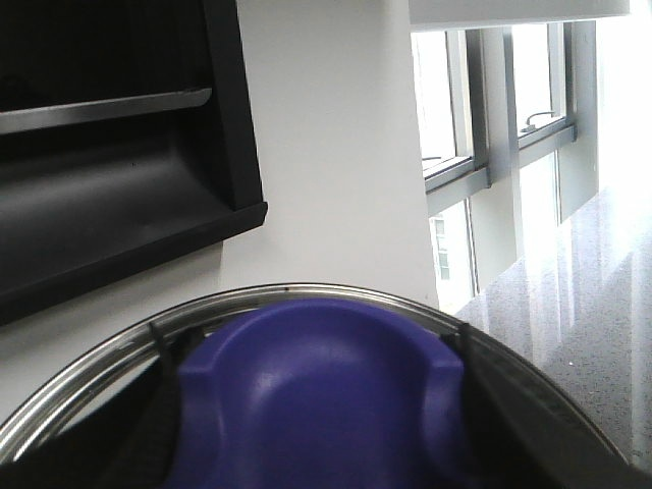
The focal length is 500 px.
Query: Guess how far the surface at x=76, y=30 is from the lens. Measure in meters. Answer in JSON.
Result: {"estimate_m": 0.379}
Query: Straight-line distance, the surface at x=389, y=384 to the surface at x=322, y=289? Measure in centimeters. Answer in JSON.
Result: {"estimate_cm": 7.9}
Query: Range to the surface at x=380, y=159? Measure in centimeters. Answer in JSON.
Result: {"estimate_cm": 70.1}
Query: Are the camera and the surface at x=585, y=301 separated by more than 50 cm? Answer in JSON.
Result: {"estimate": true}
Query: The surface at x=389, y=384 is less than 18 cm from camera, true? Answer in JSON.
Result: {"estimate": true}
